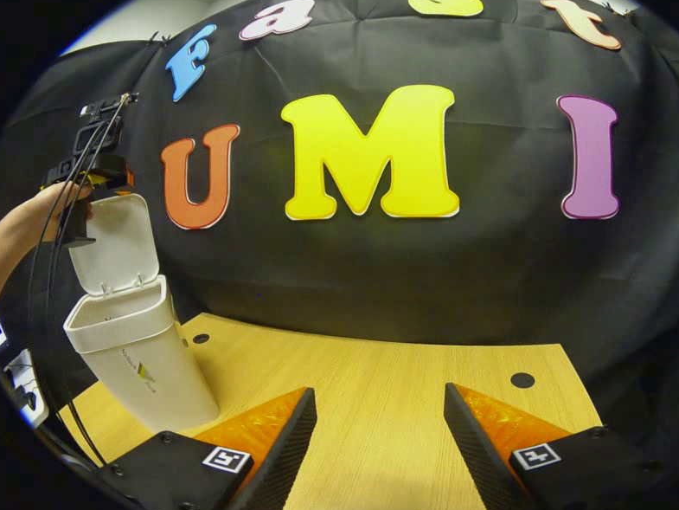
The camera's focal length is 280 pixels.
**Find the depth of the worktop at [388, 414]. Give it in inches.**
around 16.2 inches

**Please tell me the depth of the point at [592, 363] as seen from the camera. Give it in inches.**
around 17.6 inches

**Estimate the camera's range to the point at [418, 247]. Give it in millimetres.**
around 518 millimetres

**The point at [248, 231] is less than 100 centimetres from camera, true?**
yes

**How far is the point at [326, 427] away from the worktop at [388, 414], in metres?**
around 0.114 metres

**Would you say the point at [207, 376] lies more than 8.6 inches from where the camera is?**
yes

